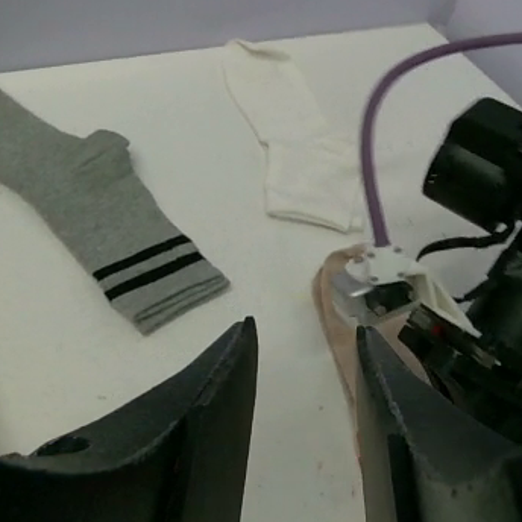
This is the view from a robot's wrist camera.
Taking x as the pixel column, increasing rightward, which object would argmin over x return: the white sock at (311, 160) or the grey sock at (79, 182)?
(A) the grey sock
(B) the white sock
A
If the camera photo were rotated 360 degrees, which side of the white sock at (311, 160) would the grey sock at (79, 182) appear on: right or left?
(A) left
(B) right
A
